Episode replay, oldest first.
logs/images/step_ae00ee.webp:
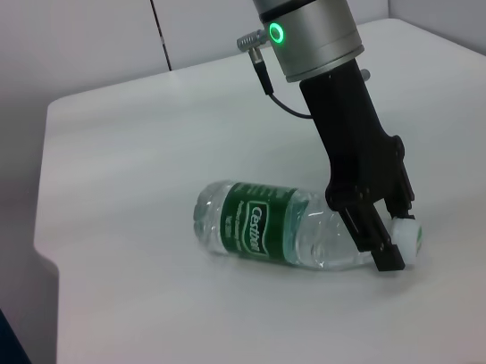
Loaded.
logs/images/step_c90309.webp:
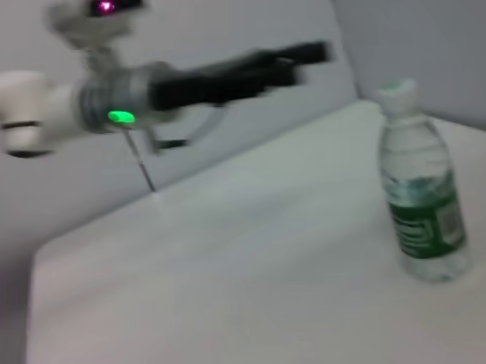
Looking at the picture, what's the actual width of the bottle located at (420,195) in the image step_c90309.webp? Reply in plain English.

Looks like 2.2 in.

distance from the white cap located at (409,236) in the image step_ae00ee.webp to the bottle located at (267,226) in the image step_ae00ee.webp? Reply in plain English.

Straight line: 4.1 in.

